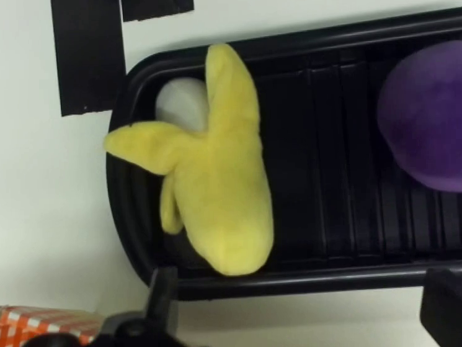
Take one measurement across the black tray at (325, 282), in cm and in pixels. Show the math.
Real span ≈ 15.1 cm
Opposite edges: (324, 29), (344, 289)
Apparent span = √((344 − 324)² + (289 − 29)²) = 261 px
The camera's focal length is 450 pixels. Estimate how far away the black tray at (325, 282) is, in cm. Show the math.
Distance from the camera = focal length × real span / apparent span = 450 × 15.1 / 261 = 26.0 cm
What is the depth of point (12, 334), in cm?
24.2
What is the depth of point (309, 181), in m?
0.286
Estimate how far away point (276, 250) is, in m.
0.289
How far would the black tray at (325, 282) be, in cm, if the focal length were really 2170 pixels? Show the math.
Distance from the camera = focal length × real span / apparent span = 2170 × 15.1 / 261 = 125.5 cm
